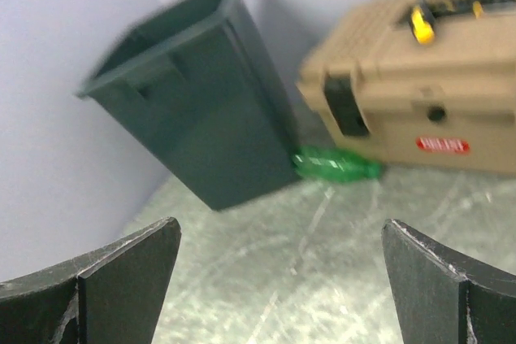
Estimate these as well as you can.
**How far to the side of the end effector does the bin at (183, 81) lie?**
left: 6.3 inches

**Gripper needs to go left or right to reach the yellow-and-black screwdriver?**
right

